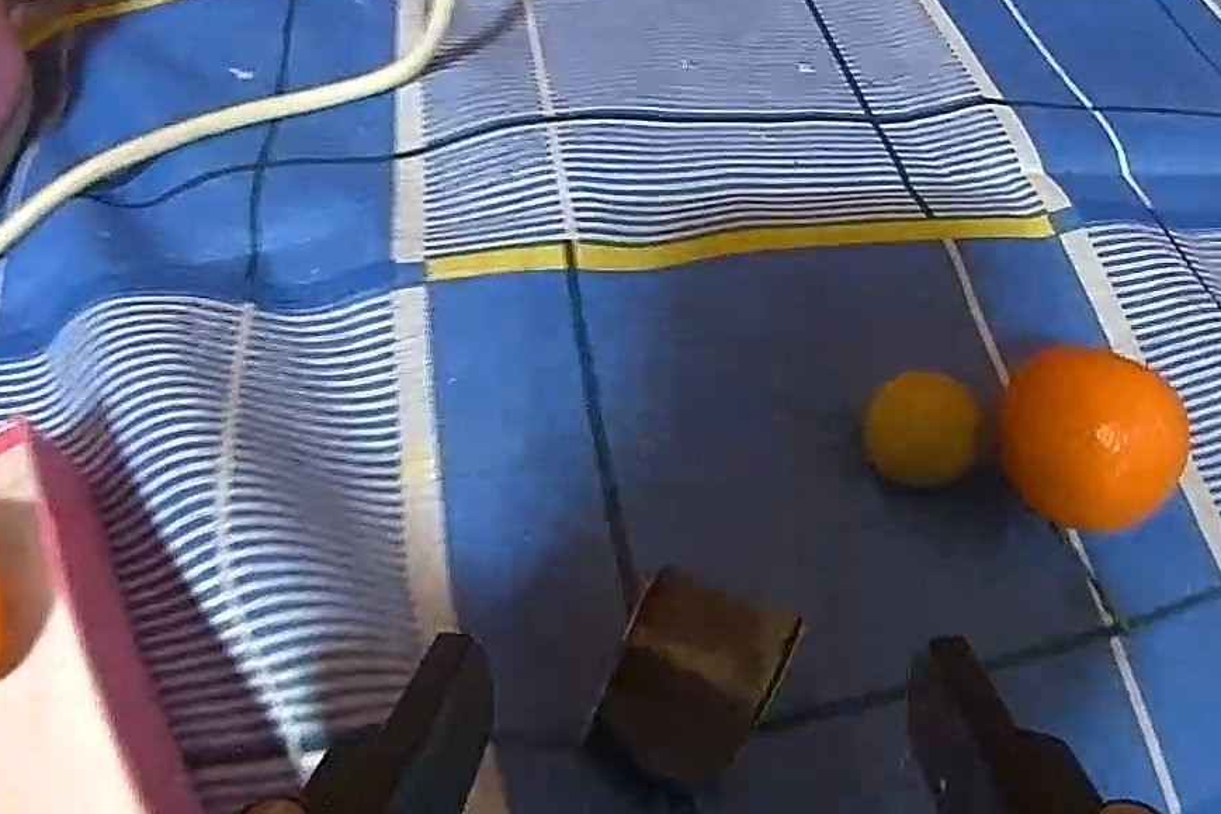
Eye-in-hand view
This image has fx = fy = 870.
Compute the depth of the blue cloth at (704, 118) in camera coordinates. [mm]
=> About 227 millimetres.
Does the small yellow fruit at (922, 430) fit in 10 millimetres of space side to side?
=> no
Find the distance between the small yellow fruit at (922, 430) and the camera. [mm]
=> It's 163 millimetres away.
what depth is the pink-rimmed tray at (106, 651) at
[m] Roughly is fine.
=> Depth: 0.12 metres.
